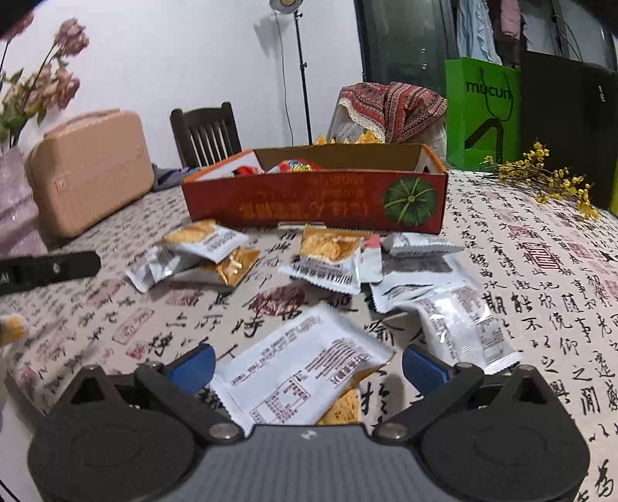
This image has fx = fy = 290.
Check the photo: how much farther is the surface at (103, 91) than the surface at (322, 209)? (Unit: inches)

9.6

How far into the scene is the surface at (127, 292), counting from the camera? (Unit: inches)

10.4

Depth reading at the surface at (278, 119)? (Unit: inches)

70.8

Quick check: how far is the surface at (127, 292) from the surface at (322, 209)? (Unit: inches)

9.4

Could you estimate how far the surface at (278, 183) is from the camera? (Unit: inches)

12.3

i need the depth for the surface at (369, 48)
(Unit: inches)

59.8

